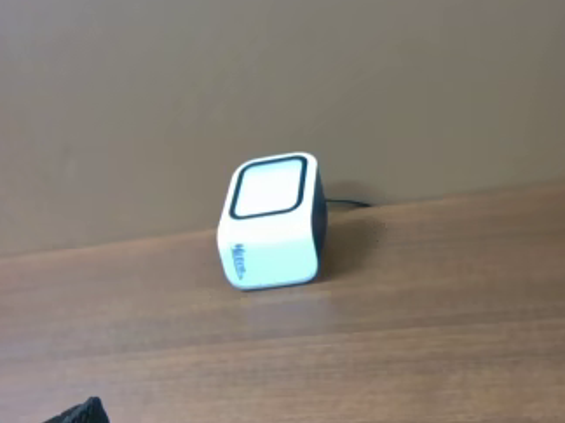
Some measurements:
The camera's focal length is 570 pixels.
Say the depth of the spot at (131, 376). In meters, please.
0.460
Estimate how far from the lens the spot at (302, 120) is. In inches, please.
24.0
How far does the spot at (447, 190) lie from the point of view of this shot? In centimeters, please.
59.7
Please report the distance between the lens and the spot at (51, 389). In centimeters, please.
47.9
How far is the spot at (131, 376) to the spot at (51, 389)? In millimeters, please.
68
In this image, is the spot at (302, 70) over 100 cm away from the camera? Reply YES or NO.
NO.
